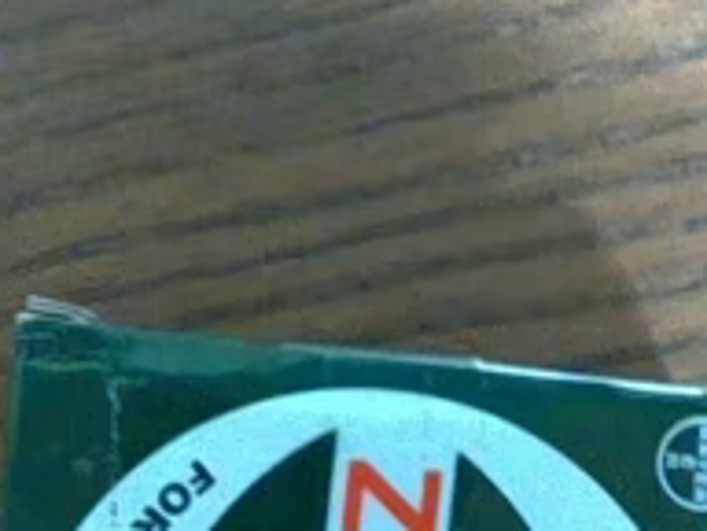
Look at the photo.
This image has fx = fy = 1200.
Q: Let me know the depth of the point at column 554, row 178. Report lengths in mm.
A: 128
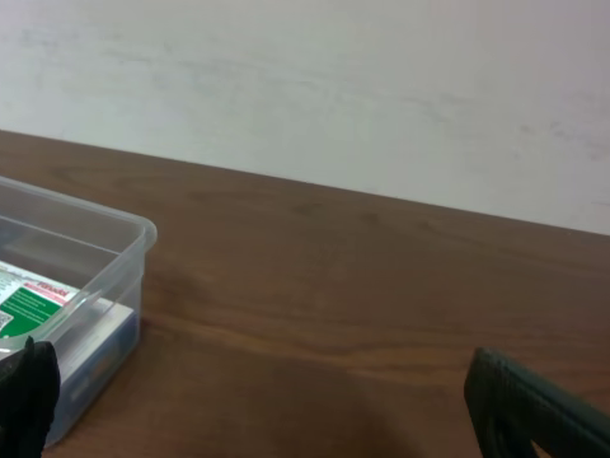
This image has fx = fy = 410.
Q: Let me know the depth of the point at column 273, row 252. Report lengths in mm.
A: 446
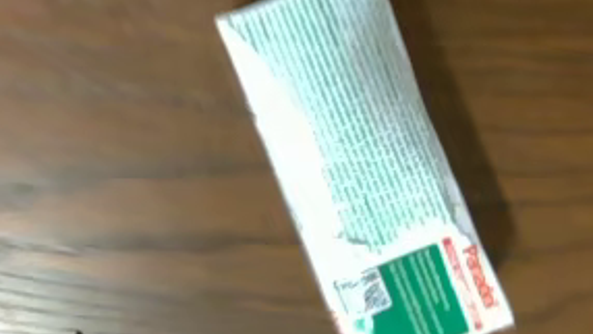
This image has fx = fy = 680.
Q: Let me know the depth of the point at column 231, row 239. Report lengths in mm.
A: 227
